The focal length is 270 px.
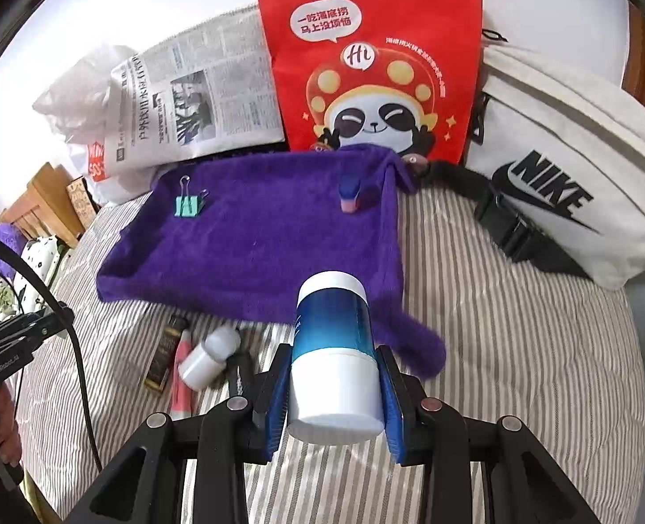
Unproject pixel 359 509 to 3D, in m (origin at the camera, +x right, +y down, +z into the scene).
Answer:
(0.023, 0.168, 0.127)

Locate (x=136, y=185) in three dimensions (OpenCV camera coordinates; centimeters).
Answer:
(-32.8, -14.1, 38.5)

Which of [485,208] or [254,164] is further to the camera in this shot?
[254,164]

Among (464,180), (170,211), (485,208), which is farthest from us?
(170,211)

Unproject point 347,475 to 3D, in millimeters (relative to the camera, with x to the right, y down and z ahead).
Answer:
(15, 147, 146)

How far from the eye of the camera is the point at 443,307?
0.702 ft

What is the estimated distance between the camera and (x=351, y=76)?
247mm

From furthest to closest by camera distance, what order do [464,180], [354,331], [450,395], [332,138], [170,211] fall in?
[170,211] > [332,138] > [464,180] > [450,395] > [354,331]

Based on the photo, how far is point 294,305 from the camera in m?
0.194

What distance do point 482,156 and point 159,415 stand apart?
0.360 m

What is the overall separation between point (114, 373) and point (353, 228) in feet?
1.003

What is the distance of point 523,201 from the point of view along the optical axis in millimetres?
238

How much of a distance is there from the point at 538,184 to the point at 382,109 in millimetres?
190

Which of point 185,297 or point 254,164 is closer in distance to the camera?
point 185,297

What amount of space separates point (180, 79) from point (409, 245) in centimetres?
36.6

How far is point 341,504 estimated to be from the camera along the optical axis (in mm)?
131

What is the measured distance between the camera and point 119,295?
0.832ft

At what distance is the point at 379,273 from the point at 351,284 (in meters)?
0.090

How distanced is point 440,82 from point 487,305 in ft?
0.762

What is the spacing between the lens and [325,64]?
0.795ft

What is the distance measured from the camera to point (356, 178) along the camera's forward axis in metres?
0.272

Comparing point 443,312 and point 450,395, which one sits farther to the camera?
point 443,312

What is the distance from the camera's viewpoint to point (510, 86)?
0.187 m
